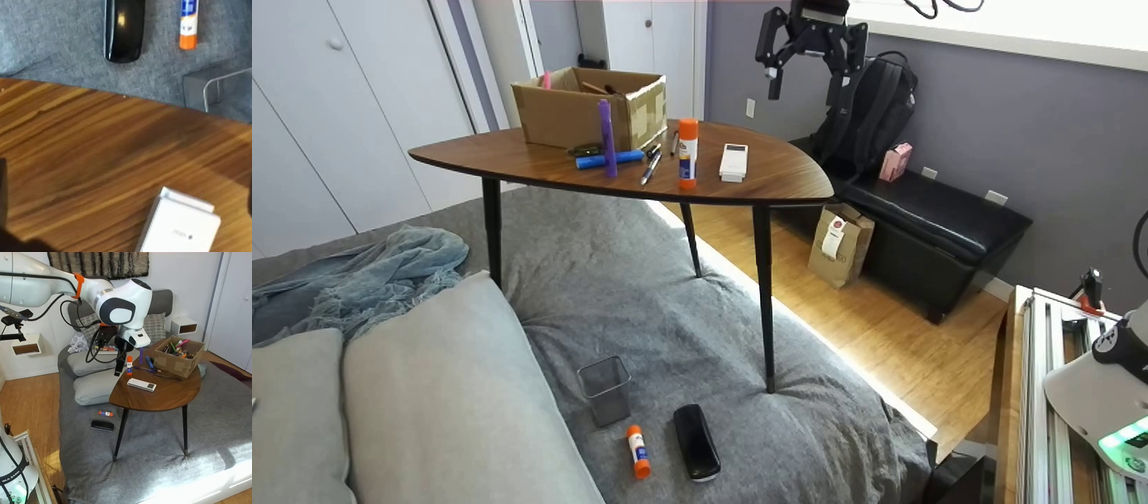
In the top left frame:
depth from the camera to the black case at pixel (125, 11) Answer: 74.1 cm.
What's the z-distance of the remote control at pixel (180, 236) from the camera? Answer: 29.9 cm.
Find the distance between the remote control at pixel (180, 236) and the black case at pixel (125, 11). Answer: 51.1 cm.
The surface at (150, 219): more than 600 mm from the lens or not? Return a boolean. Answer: False
